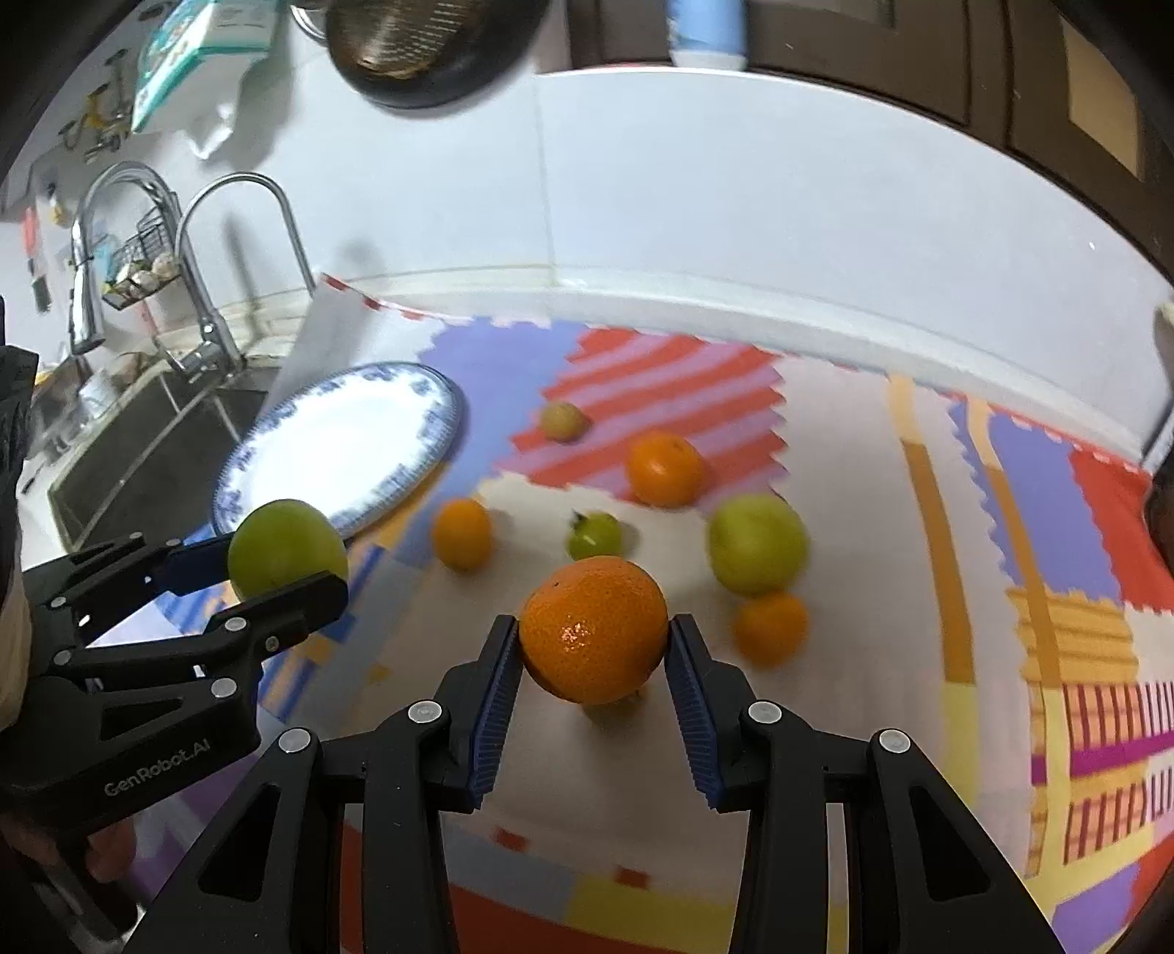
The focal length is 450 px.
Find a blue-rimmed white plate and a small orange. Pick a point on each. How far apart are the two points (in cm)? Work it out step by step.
Blue-rimmed white plate: at (352, 442), depth ~ 31.4 cm
Small orange: at (593, 630), depth ~ 10.0 cm
Offset across the image ~ 20.3 cm
Depth offset = 31.4 - 10.0 = 21.4 cm
Total distance = sqrt(offset across the image**2 + depth offset**2) = sqrt(20.3**2 + 21.4**2) = 29.5 cm
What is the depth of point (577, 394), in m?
0.34
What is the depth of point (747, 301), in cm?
34.1
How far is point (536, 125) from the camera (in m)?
0.27
